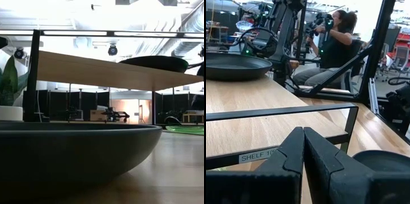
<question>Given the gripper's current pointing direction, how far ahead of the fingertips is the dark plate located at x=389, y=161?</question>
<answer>about 23.0 cm</answer>
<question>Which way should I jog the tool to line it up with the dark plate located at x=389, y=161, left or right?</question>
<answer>right</answer>
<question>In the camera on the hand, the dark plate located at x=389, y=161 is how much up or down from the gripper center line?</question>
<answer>19.5 cm down</answer>
